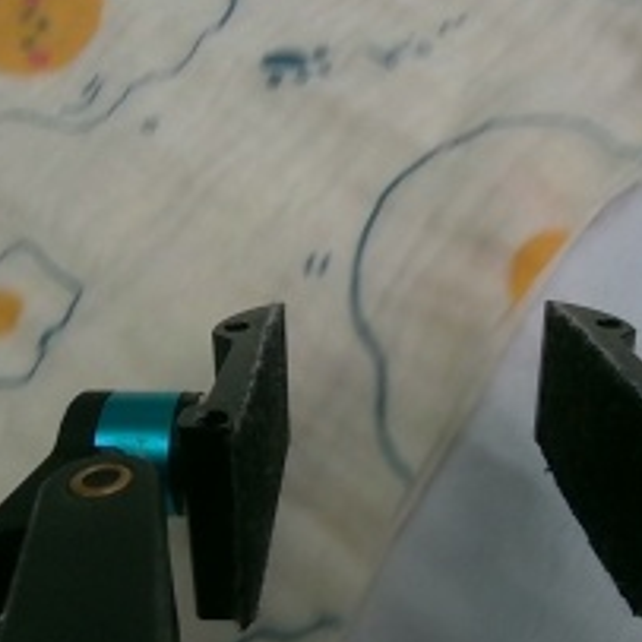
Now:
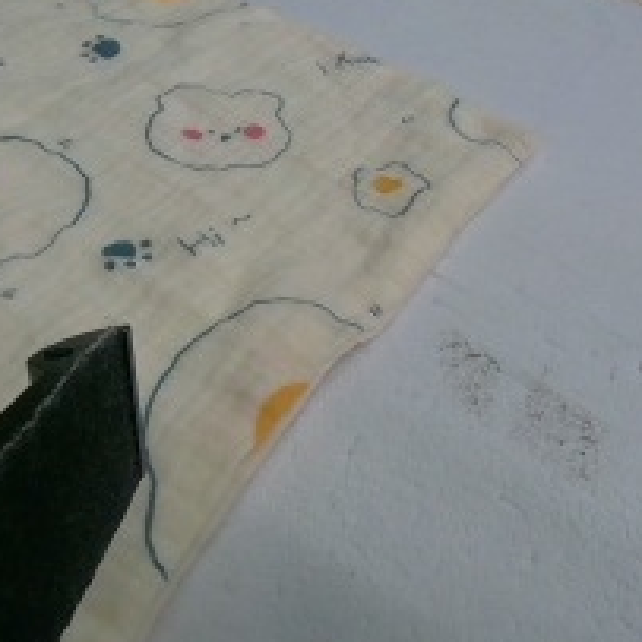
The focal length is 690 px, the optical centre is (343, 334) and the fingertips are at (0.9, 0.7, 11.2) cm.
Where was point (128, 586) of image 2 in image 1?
[365, 493]
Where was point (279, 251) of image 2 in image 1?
[515, 59]
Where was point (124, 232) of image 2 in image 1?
[291, 37]
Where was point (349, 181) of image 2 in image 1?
out of view
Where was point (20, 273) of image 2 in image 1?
[160, 97]
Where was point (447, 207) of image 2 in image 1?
out of view
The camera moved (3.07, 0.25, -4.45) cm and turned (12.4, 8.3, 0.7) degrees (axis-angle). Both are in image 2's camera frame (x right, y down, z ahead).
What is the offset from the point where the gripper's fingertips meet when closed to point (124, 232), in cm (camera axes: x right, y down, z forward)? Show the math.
In image 1: (291, 37)
Lens distortion: small
Corrected for the turn = (291, 37) rotated by (-12.4, -8.3, -0.7) degrees = (193, 198)
Parallax in x = 193 − 124 = 69 px
Pixels from centre = 193 − 343 = -150 px
Depth = (focal length × move right − pixels from centre × move ahead) / parallax = (690 × 3.07 − (-150) × (-4.45)) / 69 = (2118.3 − 667.5) / 69 = 1450.8 / 69 = 21.0 cm
Right of the camera = (x − centre x) × depth / focal length = (124 − 343) × 21.0 / 690 = -6.7 cm
Down from the camera = (y − centre y) × depth / focal length = (232 − 334) × 21.0 / 690 = -3.1 cm
Offset = (right, down, depth) − fingertips = (-6.7, -3.1, 21.0) − (0.9, 0.7, 11.2) = (-7.6, -3.8, 9.8) cm
Would the fingertips close on that exact spot? no
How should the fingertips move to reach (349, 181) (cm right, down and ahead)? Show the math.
In image 1: out of view, so can't triangulate
Depth ≈ 23.7 cm
Right of the camera = (x − centre x) × depth / focal length = (349 − 343) × 23.7 / 690 = 0.2 cm
Down from the camera = (y − centre y) × depth / focal length = (181 − 334) × 23.7 / 690 = -5.3 cm
Offset = (right, down, depth) − fingertips = (0.2, -5.3, 23.7) − (0.9, 0.7, 11.2) = (-0.7, -6.0, 12.5) cm
Would the fingertips close on that exact spot? no
